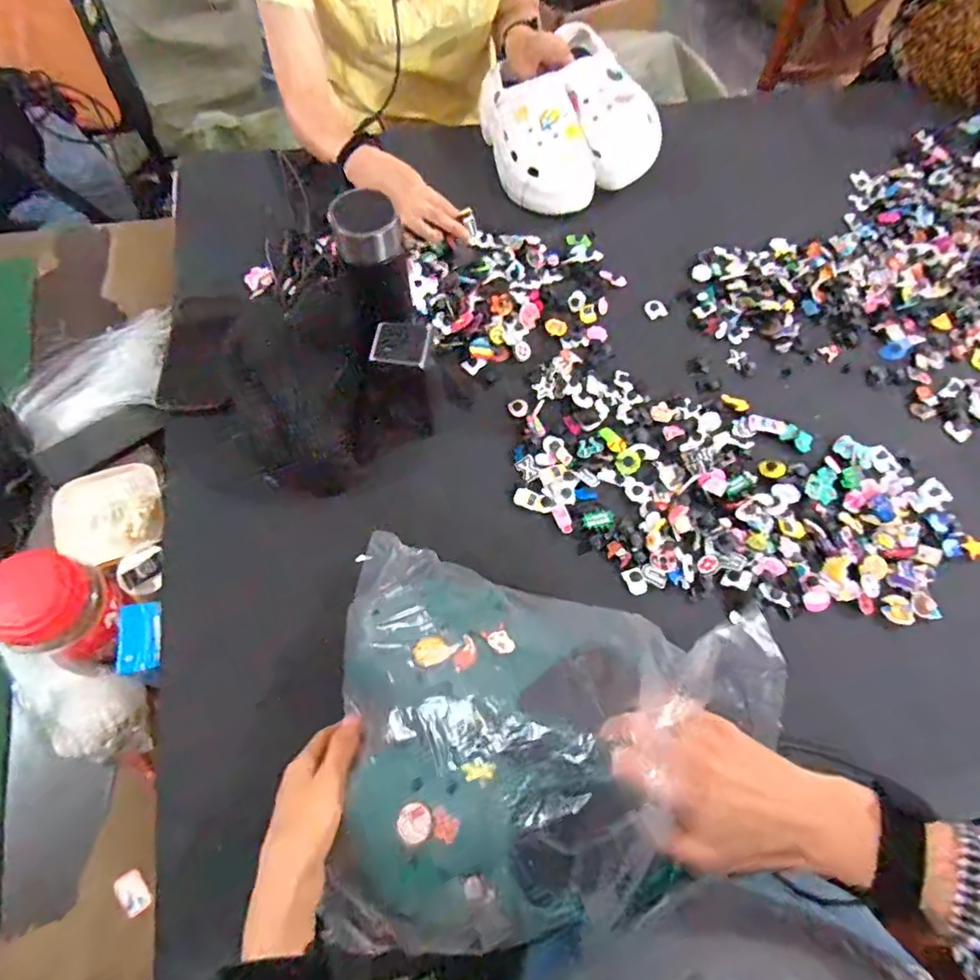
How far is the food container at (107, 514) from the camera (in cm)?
64.4
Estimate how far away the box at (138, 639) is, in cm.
55.0
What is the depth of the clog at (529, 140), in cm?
76.6
